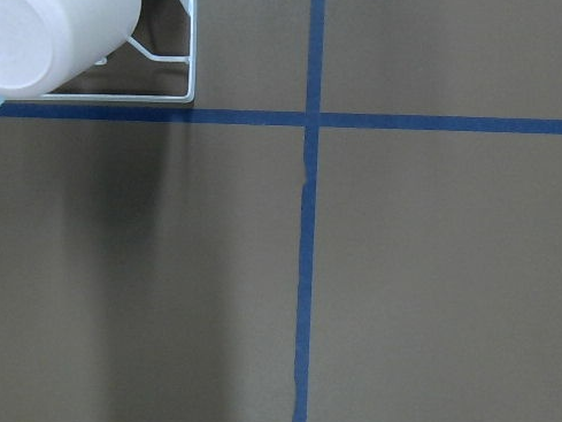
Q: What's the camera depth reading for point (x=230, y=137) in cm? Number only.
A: 37
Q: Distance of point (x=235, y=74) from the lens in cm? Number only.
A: 36
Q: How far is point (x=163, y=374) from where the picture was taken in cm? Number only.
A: 37
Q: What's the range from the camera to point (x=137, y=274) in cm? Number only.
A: 37
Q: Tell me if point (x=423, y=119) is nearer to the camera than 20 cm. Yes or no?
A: No
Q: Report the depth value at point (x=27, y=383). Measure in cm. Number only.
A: 38
